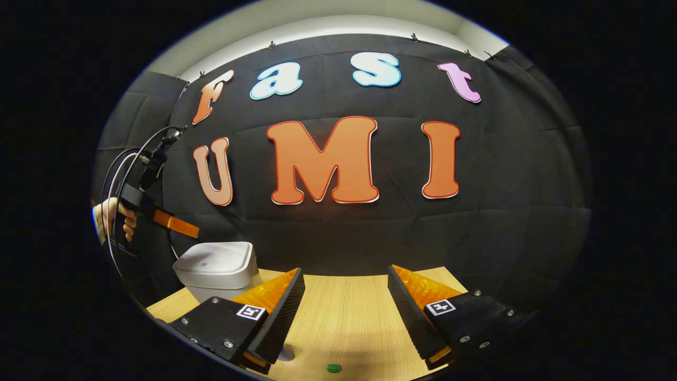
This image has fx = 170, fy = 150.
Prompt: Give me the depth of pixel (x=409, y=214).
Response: 617 millimeters.

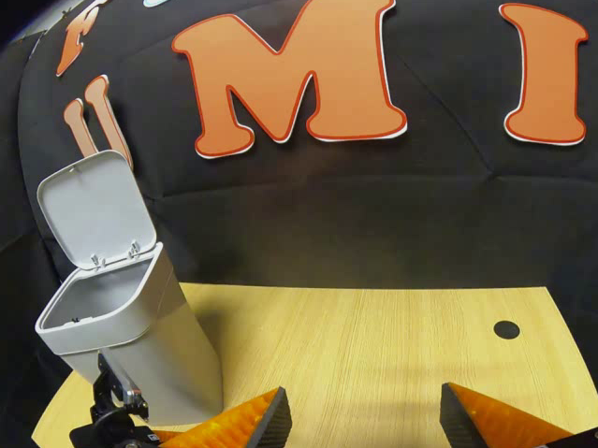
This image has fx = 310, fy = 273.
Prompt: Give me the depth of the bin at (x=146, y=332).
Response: 355 millimeters.

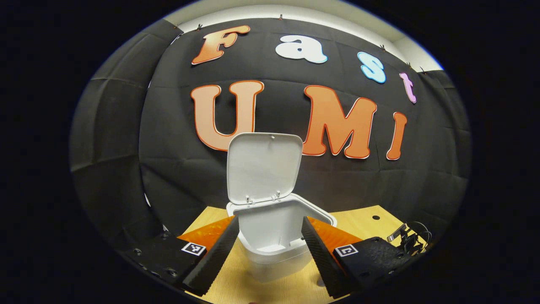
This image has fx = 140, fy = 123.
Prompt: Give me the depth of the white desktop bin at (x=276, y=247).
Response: 457 millimeters.

